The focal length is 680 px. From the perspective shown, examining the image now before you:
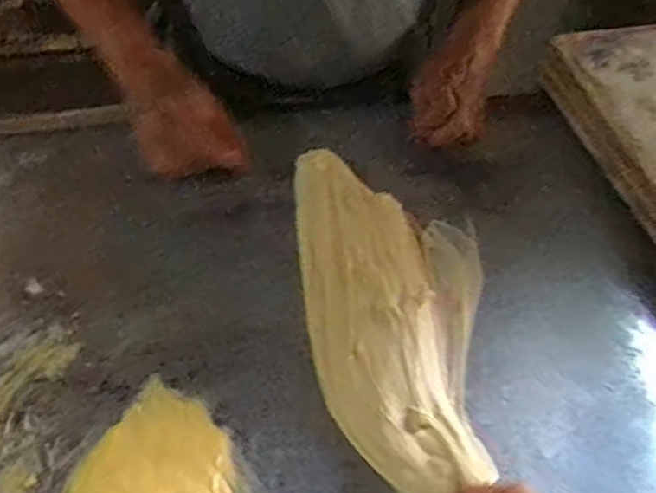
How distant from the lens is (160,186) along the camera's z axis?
2.097ft

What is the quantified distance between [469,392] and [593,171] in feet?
0.99

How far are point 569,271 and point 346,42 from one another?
320 mm

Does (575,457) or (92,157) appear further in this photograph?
(92,157)

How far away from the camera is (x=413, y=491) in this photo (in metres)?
0.48

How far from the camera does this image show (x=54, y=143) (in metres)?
0.66

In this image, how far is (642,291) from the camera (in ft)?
2.06

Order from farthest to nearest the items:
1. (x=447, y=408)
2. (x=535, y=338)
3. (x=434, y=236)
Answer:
(x=434, y=236) → (x=535, y=338) → (x=447, y=408)

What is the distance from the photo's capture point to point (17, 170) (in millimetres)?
646

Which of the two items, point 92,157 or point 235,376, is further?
point 92,157

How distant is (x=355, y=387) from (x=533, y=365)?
0.532ft

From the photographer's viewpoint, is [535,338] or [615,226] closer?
[535,338]

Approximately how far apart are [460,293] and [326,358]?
0.470ft

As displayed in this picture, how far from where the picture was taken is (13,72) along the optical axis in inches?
64.96

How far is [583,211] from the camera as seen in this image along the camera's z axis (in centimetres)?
69.0

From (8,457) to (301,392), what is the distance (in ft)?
0.73

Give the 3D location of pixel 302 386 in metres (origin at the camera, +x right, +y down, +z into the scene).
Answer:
(-0.021, 0.114, 0.552)

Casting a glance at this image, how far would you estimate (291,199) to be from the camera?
0.67 meters

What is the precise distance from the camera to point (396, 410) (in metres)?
0.52

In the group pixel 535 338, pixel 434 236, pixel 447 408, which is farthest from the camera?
pixel 434 236

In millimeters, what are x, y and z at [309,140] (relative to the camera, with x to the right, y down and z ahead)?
(-22, -124, 795)

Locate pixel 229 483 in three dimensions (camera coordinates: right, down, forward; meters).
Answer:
(-0.072, 0.172, 0.497)

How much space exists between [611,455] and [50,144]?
1.880ft
